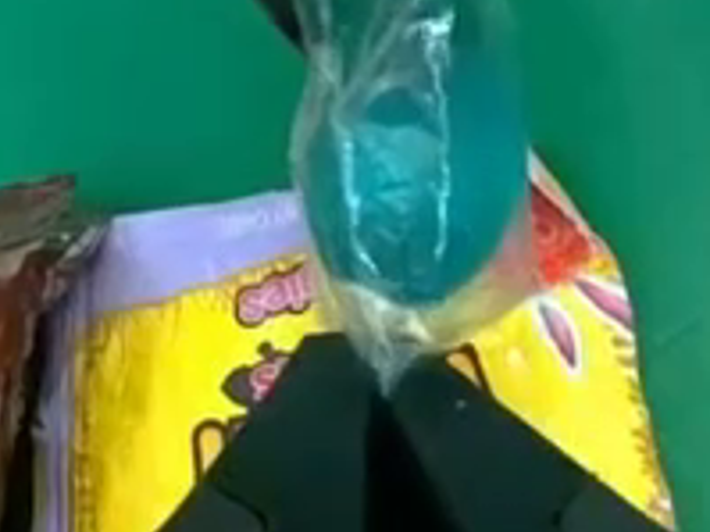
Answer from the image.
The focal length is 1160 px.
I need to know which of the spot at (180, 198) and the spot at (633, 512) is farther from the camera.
The spot at (180, 198)

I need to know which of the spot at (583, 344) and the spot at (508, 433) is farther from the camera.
The spot at (583, 344)

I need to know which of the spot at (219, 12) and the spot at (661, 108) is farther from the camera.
The spot at (219, 12)

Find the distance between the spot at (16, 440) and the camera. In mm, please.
149mm

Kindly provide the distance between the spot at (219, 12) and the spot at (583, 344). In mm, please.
83mm

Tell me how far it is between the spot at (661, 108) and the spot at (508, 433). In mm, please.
84mm

